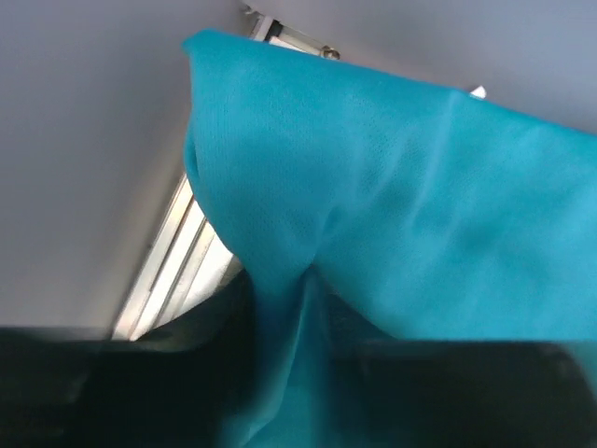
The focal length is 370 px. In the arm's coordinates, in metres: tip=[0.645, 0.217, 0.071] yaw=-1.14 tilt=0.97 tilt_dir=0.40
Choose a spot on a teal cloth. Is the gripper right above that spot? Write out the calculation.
Teal cloth: pixel (432, 204)
Spot straight below the gripper: (282, 269)
Error right in the image ≈ 0.071 m
Error up in the image ≈ 0.031 m
Image right, in the arm's axes = (cos(yaw), sin(yaw)) = (cos(-1.14), sin(-1.14)) = (0.418, -0.909)
Image up, in the arm's axes = (-sin(yaw), cos(yaw)) = (0.909, 0.418)
Move = error right × image right + error up × image up = 0.071 × (0.418, -0.909) + 0.031 × (0.909, 0.418) = (0.058, -0.052) m
New position = tip + move = (0.645, 0.217) + (0.058, -0.052) = (0.703, 0.165) m
Length of the move = √(0.058² + (-0.052)²) = 0.078 m
Lined up (within 0.02 m)? 0.078 ≥ 0.02, so no
